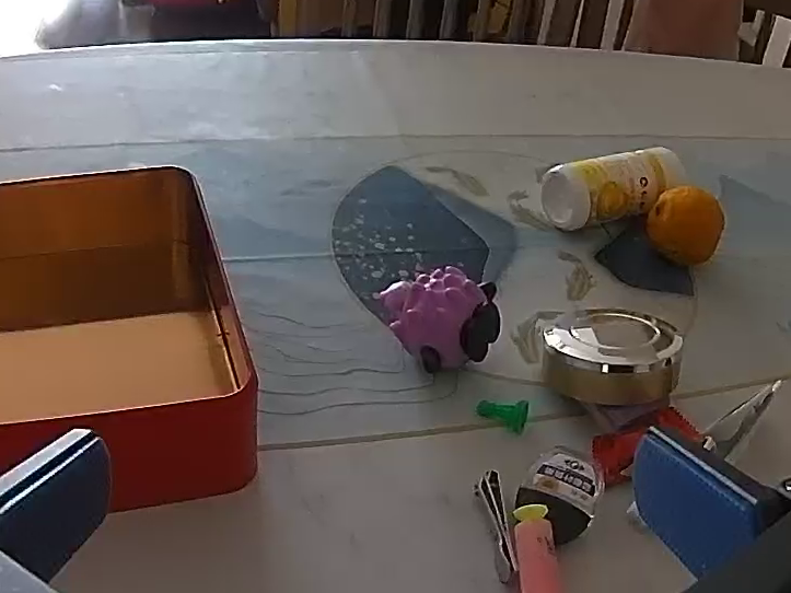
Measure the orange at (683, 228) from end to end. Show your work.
Actual size: about 5.2 cm
Endpoints: (671, 261), (700, 188)
Size in the image = sqrt((700 - 671)^2 + (261 - 188)^2) = 79 px
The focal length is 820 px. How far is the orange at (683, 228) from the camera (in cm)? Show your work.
Distance from the camera = focal length * actual size / size in the image = 820 * 5.2 / 79 = 54.0 cm
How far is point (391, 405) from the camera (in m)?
0.41
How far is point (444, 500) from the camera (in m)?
0.36
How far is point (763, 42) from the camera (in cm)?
126.2
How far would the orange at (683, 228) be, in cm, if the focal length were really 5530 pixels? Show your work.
Distance from the camera = focal length * actual size / size in the image = 5530 * 5.2 / 79 = 364.0 cm
